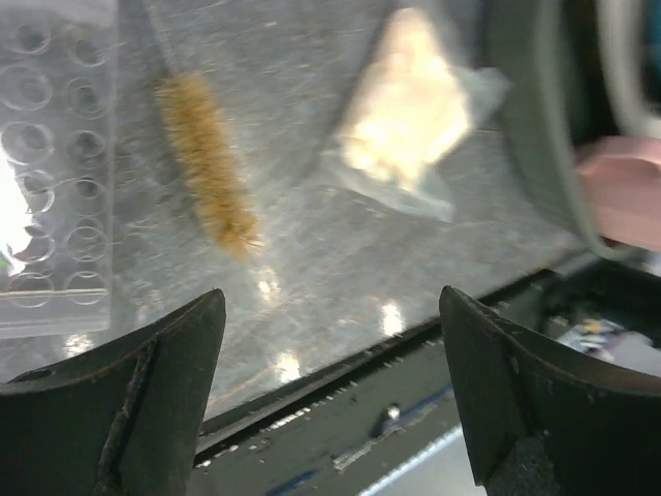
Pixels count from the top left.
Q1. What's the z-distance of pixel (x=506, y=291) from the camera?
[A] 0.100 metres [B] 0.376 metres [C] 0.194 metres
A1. B

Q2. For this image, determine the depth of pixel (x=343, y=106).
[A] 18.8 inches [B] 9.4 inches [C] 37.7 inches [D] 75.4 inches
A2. B

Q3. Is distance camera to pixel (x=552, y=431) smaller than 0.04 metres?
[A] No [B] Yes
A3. A

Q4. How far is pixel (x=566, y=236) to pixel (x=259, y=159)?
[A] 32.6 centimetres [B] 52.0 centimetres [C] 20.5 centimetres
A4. A

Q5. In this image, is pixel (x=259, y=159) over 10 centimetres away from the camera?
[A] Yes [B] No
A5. A

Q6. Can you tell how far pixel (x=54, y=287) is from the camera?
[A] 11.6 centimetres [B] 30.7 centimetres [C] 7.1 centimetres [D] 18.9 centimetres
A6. D

